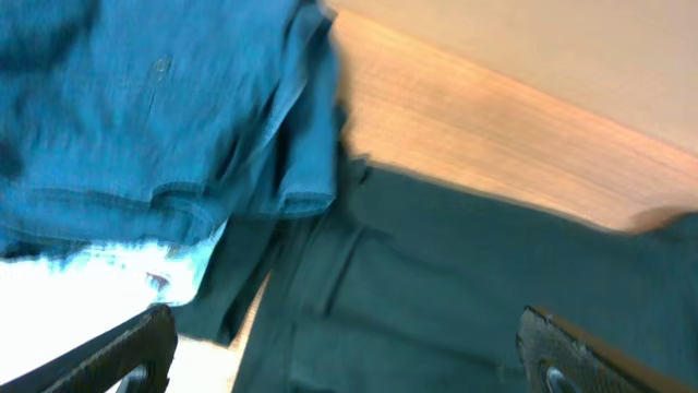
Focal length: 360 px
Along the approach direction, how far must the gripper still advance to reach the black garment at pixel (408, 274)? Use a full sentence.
Along the gripper's pointing direction, the black garment at pixel (408, 274) lies ahead of the fingertips by 0.198 m.

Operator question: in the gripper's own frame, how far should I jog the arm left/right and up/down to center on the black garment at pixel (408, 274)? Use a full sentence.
Aligning the claw with the black garment at pixel (408, 274) in the gripper frame takes 0.056 m right and 0.141 m down.

